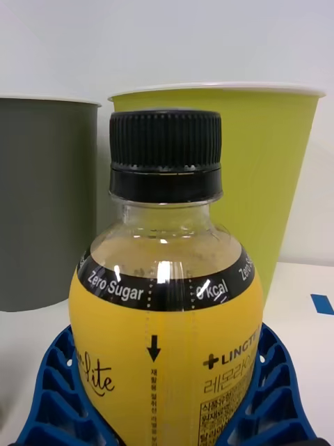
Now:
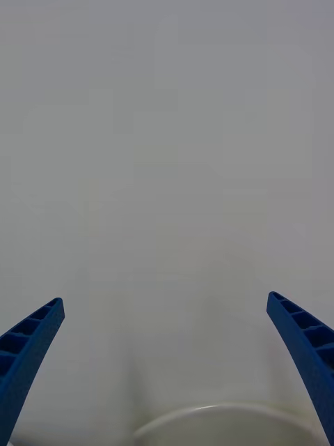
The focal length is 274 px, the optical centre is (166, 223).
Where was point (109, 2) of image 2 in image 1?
out of view
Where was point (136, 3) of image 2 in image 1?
out of view
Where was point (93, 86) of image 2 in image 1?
out of view
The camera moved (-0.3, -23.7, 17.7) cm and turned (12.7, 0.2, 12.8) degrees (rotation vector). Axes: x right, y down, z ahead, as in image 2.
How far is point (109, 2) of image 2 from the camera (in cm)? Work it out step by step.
In image 1: out of view, so can't triangulate
Depth ≈ 26.1 cm
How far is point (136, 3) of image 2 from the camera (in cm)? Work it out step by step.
In image 1: out of view, so can't triangulate
Depth ≈ 25.8 cm
